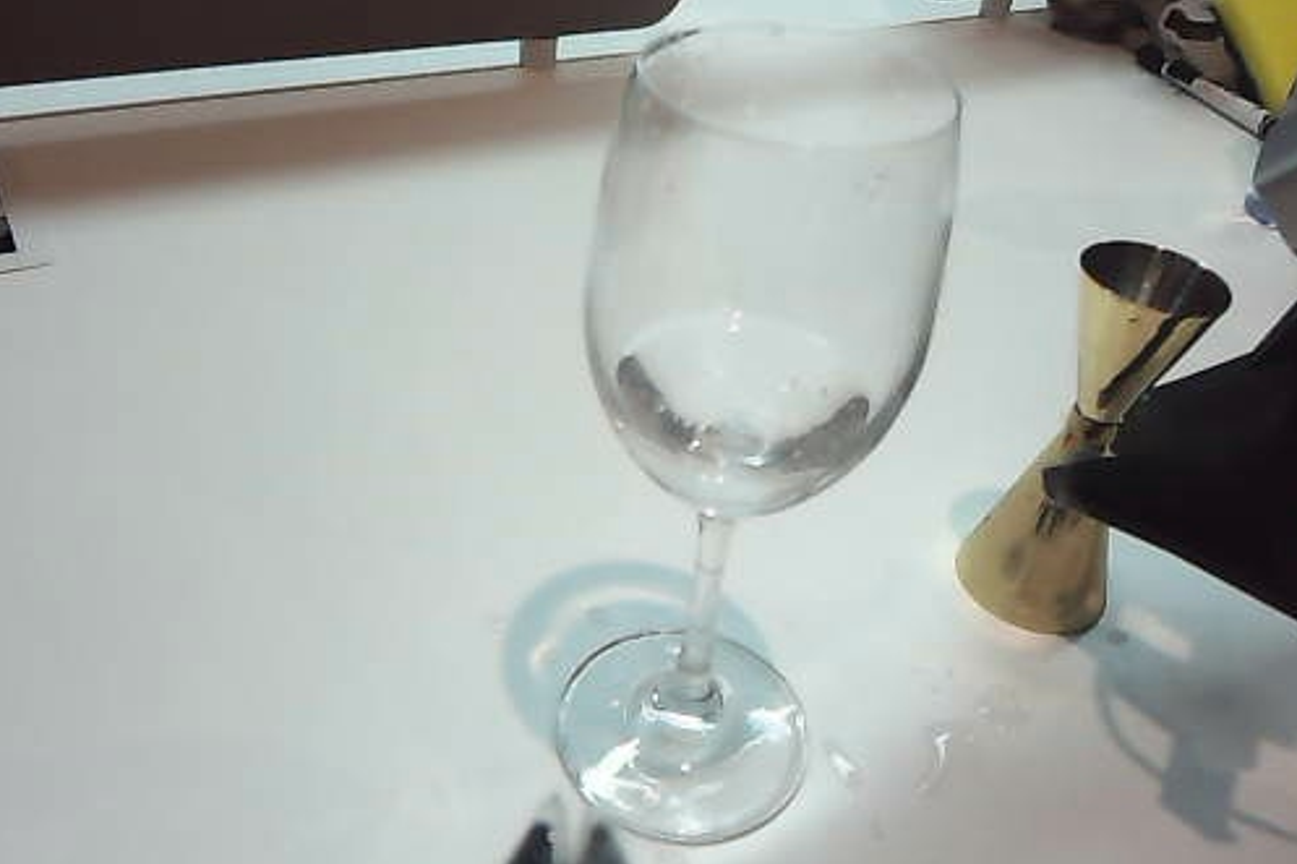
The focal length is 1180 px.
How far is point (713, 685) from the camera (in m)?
0.343
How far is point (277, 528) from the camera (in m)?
0.398
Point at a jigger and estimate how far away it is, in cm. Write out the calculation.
Position in the image: (1034, 562)
Edge pixels: (1014, 621), (1166, 252)
Span in pixels = √((1166 - 1014)² + (621 - 252)²) = 399 px
Actual span ≈ 13.2 cm
Depth = focal length · actual span / span in pixels = 1180 · 13.2 / 399 = 39.0 cm
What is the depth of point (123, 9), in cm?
59.4
